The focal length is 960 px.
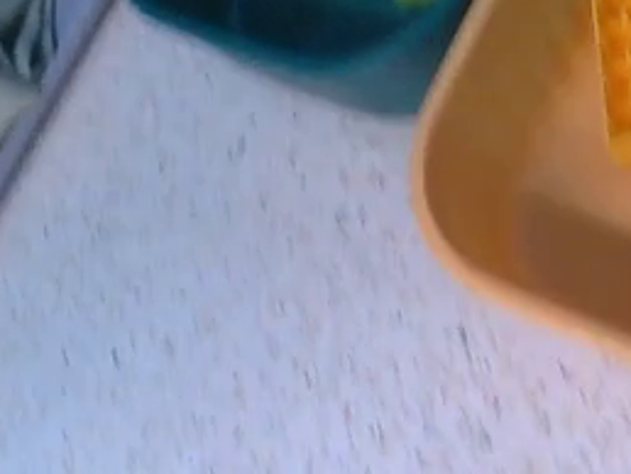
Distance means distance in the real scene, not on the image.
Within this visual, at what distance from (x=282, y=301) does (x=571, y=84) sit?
0.447 feet

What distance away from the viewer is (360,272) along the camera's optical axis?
367 mm

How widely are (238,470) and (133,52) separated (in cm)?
21.3

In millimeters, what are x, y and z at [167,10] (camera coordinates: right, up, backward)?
(-55, 84, -368)

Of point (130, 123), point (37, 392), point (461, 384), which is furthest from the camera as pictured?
point (130, 123)

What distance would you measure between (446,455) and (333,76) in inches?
5.30

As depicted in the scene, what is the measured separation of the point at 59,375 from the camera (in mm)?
421

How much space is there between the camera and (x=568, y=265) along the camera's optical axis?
1.062 feet

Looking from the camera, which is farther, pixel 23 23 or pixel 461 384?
pixel 23 23

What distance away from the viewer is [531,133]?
33.9 cm

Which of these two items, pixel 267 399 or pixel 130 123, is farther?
pixel 130 123

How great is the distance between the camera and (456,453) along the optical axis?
324 mm

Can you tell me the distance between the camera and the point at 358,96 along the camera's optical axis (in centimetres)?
34.5

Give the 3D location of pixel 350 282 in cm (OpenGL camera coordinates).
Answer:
(1.4, -1.8, -36.7)

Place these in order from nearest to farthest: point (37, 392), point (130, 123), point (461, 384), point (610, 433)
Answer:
1. point (610, 433)
2. point (461, 384)
3. point (37, 392)
4. point (130, 123)

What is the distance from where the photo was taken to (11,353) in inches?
17.29

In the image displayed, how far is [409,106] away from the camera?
0.355 metres

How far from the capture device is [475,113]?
311mm

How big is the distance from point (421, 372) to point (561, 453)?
2.30 inches

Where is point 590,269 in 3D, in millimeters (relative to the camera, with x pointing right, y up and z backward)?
(93, -11, -320)

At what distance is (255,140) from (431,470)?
0.537 ft

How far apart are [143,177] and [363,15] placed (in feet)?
0.398
